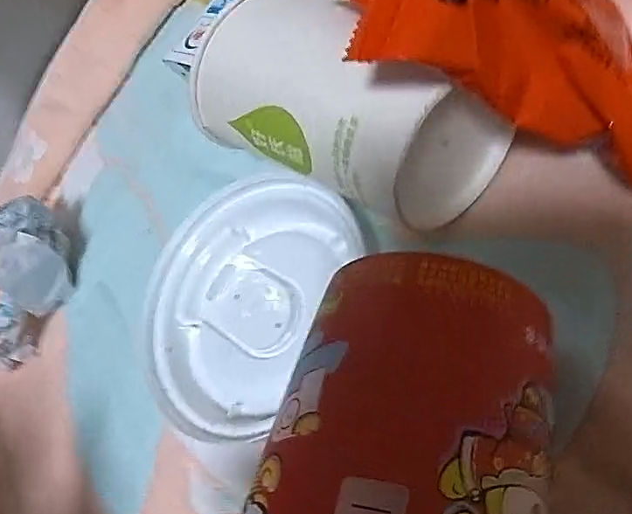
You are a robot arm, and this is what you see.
[request] Looking at this photo, is the point at (611, 230) or the point at (491, 65) farther from where the picture was taken? Return JSON.
[reply] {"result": "point at (611, 230)"}
[request] Tell me if the point at (461, 394) is beyond 40 millimetres from the camera. Return JSON.
[reply] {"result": true}
[request] How far from the camera would you say the point at (42, 3) is? [mm] Return JSON.
[reply] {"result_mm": 354}
[request] Guess how far the point at (130, 159) is from the lens. [mm] Return JSON.
[reply] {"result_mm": 297}
